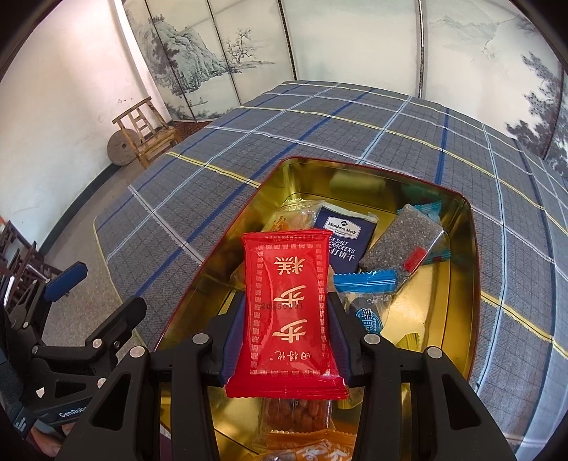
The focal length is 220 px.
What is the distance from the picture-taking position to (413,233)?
0.431 feet

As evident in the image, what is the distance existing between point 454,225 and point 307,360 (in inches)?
6.68

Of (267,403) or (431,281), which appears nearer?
(267,403)

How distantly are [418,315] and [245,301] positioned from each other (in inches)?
5.05

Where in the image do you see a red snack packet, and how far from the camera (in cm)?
[284,270], 12.5 cm

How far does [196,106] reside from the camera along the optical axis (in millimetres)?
1263

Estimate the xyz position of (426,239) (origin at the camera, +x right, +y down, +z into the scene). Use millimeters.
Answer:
(96, -1, 126)

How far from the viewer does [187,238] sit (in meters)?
0.224

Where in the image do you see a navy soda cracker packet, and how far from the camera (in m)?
[346,238], 0.169 m

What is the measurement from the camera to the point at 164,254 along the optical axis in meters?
0.217

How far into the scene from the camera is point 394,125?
30.8 centimetres

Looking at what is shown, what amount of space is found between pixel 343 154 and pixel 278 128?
0.469ft

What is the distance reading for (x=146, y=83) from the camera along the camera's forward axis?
1762 millimetres

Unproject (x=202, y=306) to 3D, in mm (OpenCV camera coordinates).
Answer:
(-59, 48, 144)

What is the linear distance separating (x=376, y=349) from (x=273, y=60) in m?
1.034

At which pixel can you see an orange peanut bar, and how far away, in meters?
[295,415], 0.099 meters

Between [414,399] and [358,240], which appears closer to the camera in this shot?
[414,399]

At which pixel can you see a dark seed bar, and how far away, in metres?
(401, 245), 0.134 metres

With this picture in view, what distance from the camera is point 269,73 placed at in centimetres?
77.8

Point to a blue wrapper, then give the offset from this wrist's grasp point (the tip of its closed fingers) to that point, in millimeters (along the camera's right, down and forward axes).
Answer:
[366, 280], offset (51, -11, 4)

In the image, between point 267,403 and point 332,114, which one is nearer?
point 267,403

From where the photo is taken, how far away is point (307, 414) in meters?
0.098
